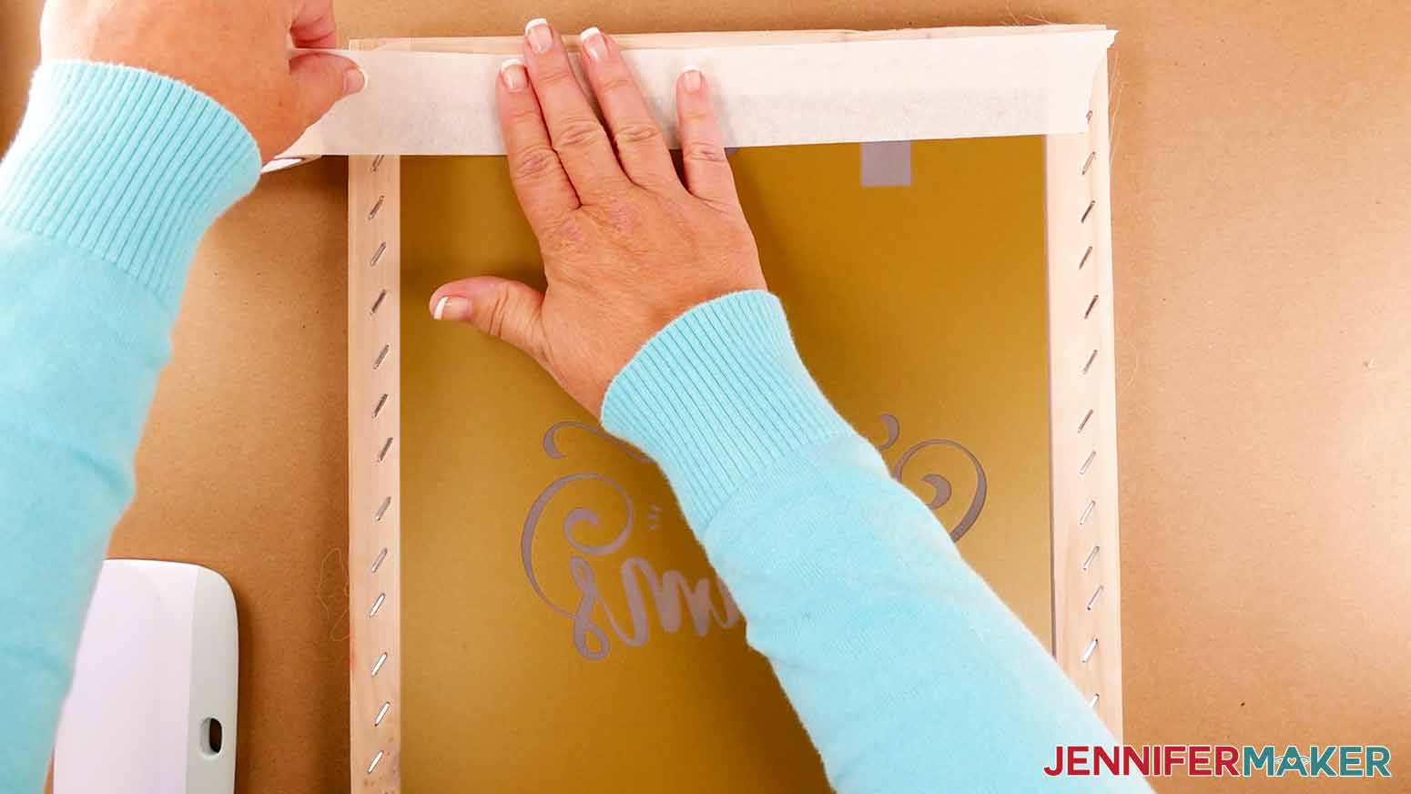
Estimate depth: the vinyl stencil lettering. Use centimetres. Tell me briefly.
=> It's about 53.2 cm away.
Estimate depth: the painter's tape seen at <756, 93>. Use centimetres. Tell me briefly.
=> It's about 52.7 cm away.
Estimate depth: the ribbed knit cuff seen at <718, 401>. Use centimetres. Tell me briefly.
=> It's about 44.9 cm away.
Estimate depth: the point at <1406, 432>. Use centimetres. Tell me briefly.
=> It's about 55.9 cm away.
